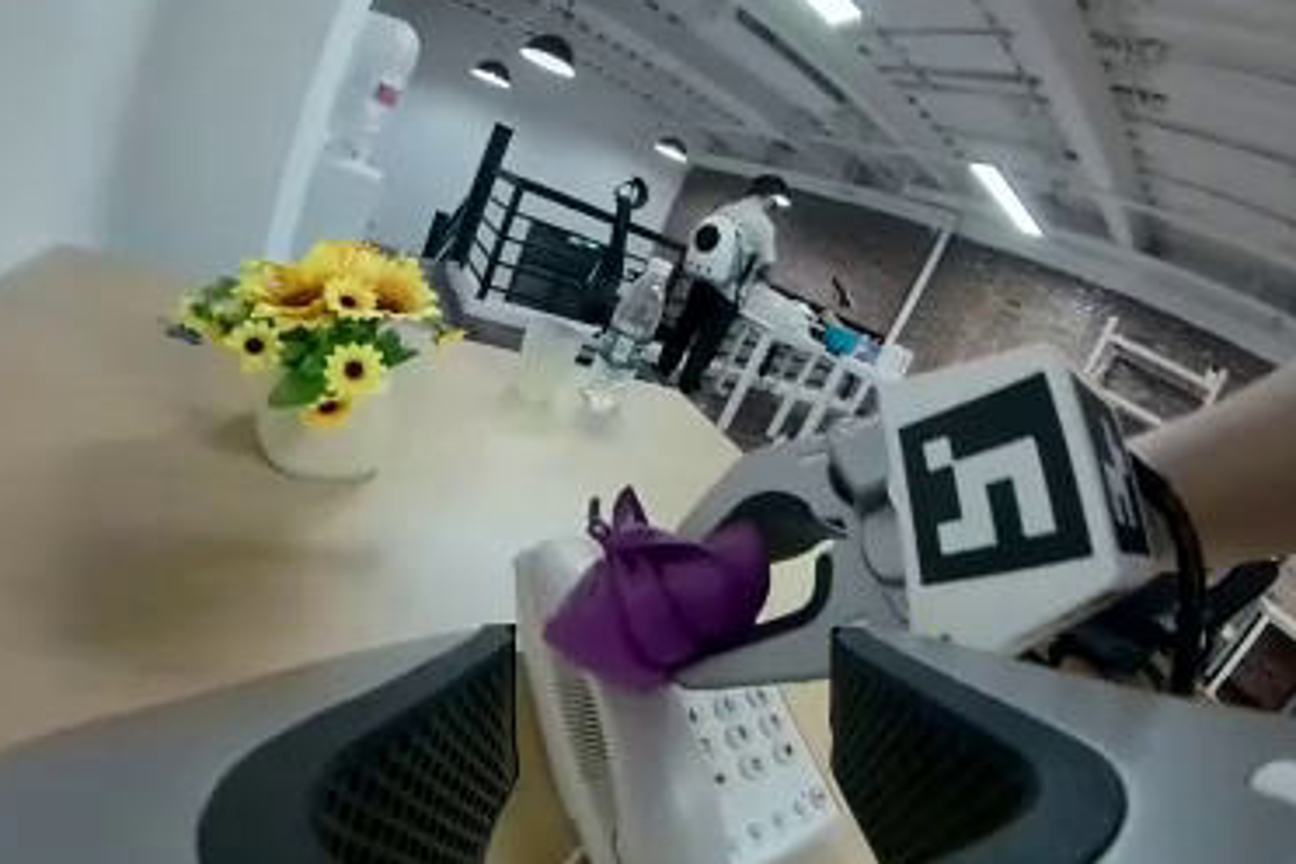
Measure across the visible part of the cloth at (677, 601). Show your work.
Physical size ≈ 7.1 cm
Opposite edges: (593, 564), (746, 632)
Apparent size = √((746 - 593)² + (632 - 564)²) = 167 px
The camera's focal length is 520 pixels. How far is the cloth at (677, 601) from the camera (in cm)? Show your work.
Depth = focal length × physical size / apparent size = 520 × 7.1 / 167 = 22.1 cm
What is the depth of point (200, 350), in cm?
42.4
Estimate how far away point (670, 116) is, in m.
5.471
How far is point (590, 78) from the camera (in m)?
5.222
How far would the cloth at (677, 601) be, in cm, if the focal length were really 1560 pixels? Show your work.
Depth = focal length × physical size / apparent size = 1560 × 7.1 / 167 = 66.3 cm
